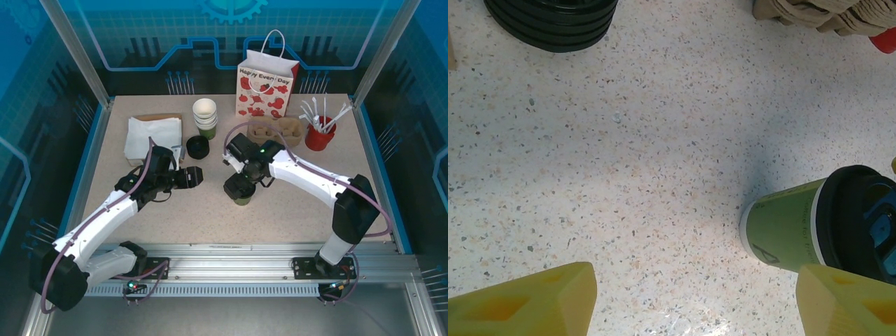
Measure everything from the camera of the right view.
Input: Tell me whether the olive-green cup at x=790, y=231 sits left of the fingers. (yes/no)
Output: no
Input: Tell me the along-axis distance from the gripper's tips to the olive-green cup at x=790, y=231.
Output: 10.8 cm
